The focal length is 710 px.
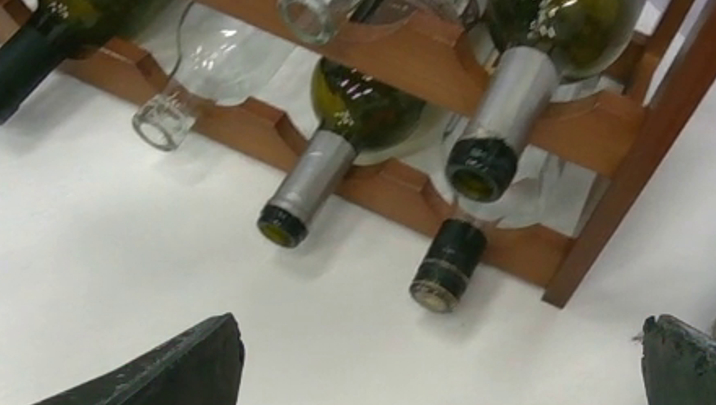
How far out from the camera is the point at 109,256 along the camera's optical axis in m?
0.422

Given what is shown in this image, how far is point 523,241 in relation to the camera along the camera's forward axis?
40.6cm

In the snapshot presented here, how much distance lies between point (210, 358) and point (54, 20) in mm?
398

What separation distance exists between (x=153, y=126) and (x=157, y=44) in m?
0.074

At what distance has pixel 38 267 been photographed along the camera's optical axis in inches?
16.33

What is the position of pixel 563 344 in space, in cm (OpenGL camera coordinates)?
(12.3, -8.5, -40.5)

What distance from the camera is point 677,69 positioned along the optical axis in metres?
0.270

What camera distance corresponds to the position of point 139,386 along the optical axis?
104mm

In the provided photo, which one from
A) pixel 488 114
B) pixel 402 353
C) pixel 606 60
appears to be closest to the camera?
pixel 488 114

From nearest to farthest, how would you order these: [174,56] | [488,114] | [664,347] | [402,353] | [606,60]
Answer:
1. [664,347]
2. [488,114]
3. [606,60]
4. [402,353]
5. [174,56]

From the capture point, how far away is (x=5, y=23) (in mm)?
490

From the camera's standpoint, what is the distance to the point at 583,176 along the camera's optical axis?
455 mm

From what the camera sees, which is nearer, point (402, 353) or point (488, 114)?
point (488, 114)

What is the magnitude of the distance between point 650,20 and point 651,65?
7.0 cm

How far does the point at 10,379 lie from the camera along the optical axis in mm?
376

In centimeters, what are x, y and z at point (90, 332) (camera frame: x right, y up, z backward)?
(-14.2, -7.1, -39.3)

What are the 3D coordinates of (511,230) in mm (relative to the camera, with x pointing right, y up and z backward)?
(93, -17, -412)

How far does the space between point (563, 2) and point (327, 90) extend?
16.4 centimetres

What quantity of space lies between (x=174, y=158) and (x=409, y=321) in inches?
7.22

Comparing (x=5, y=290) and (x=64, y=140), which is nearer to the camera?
(x=5, y=290)

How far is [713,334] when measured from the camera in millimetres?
322

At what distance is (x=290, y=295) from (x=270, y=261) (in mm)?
26
